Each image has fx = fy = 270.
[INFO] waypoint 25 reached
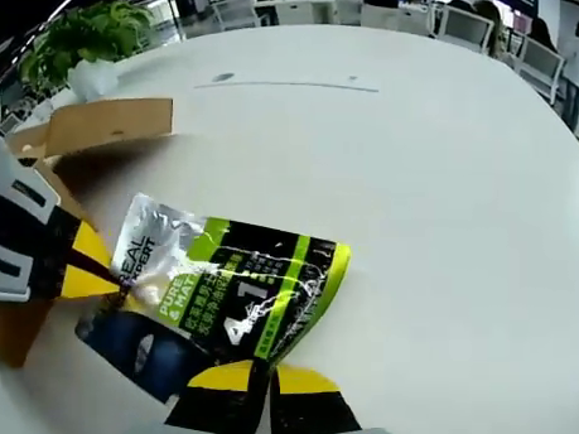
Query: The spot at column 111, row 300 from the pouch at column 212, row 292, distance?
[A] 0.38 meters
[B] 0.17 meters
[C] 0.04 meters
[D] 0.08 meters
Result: D
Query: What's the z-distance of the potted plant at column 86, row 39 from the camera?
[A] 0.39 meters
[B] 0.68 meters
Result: A
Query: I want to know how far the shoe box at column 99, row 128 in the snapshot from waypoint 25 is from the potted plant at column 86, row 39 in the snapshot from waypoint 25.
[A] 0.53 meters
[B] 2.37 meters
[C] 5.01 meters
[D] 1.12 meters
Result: A
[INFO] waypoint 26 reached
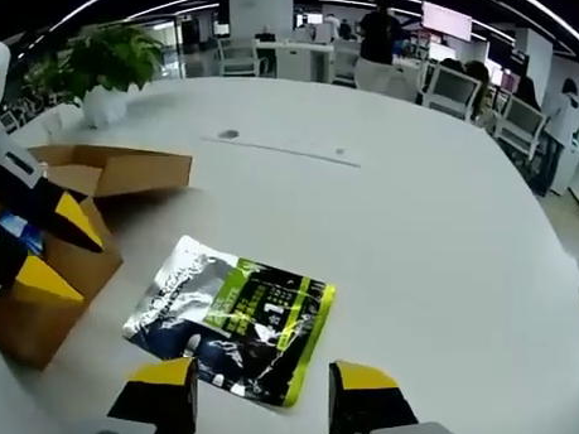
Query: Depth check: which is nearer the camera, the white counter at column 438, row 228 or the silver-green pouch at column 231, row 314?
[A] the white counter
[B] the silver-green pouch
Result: B
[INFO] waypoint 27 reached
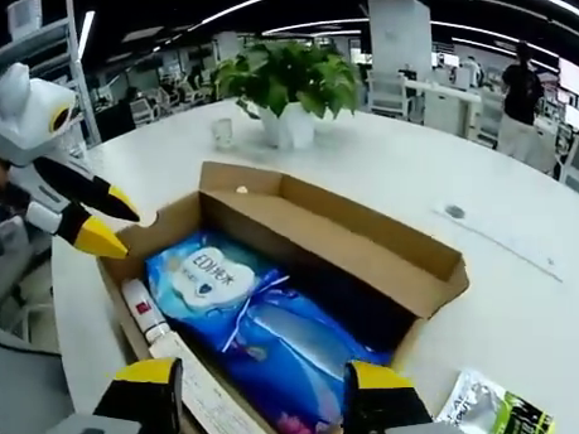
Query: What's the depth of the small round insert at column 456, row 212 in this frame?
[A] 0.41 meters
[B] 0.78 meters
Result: A
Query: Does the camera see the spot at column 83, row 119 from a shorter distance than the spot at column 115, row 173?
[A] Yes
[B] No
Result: B
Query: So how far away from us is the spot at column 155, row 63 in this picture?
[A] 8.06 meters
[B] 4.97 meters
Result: B
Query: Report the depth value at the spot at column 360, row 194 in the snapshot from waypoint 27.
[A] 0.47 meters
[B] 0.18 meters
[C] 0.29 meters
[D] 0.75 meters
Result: A
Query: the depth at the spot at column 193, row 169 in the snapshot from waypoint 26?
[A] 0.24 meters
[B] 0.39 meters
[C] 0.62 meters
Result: B
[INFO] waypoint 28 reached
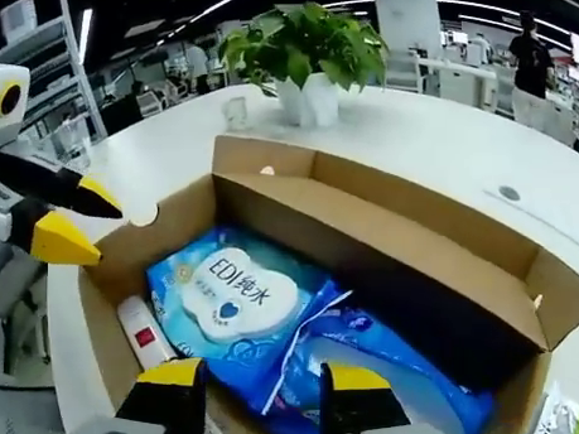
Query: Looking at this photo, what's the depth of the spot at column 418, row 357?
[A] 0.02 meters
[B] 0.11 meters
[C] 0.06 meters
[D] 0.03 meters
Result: B
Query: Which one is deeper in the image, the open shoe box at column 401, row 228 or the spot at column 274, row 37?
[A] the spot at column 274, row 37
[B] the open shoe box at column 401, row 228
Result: A
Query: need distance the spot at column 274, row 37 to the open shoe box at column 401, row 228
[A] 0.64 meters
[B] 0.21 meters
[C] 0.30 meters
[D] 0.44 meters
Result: D
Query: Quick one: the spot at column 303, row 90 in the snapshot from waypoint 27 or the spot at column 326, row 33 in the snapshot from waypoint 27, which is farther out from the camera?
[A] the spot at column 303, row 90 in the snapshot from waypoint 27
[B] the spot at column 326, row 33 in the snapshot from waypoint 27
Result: B
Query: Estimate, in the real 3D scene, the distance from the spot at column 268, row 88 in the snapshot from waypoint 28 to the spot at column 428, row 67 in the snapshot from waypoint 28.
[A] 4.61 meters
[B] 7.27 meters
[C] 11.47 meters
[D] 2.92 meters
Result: D
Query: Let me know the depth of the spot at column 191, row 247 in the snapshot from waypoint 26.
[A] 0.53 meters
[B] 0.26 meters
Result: B
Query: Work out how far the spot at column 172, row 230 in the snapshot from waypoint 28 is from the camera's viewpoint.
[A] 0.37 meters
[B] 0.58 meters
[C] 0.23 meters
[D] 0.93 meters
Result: C
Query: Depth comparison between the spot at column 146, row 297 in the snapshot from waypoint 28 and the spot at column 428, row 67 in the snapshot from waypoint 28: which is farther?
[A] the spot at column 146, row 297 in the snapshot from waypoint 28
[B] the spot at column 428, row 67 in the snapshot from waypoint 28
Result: B
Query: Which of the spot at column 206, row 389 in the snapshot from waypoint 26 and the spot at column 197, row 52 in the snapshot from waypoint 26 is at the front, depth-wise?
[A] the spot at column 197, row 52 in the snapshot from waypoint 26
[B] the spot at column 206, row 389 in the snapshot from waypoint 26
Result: B
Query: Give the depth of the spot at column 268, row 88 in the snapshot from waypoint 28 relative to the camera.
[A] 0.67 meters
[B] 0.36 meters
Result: A
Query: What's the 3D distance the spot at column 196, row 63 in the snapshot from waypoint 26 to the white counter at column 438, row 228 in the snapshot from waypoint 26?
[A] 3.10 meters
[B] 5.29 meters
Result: B
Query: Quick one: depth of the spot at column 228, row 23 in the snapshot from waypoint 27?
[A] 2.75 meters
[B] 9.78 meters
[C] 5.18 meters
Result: C
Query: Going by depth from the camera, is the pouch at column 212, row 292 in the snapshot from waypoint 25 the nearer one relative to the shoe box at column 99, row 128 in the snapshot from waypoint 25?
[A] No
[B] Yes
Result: B
